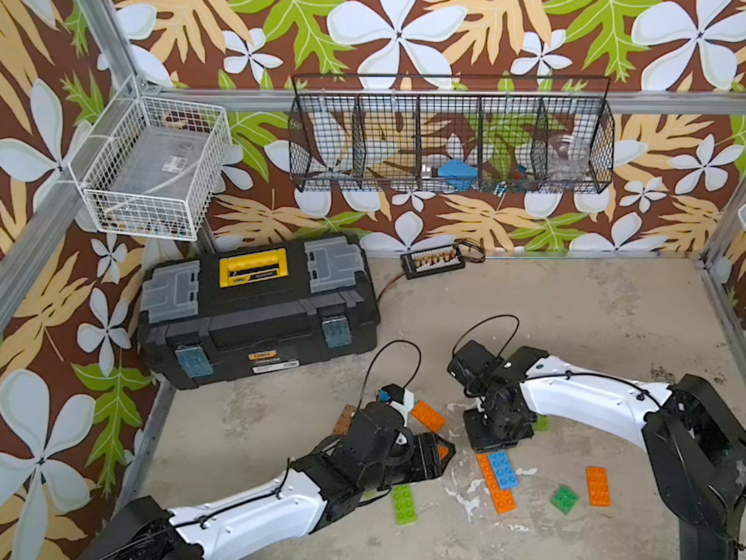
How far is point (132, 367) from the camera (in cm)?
94.8
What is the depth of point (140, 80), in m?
0.918
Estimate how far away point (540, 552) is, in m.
0.831
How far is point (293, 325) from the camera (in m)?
0.920
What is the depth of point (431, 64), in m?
0.910
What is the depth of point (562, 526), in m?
0.853
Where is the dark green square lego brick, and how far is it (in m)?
(563, 498), 0.864 m
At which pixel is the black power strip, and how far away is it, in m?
(417, 264), 1.200 m
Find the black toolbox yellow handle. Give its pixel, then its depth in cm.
(234, 309), 90.9 cm
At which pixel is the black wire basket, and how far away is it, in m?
(445, 133), 0.990 m
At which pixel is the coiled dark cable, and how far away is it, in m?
(483, 257), 1.229 m
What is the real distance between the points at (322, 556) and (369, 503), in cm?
15.5
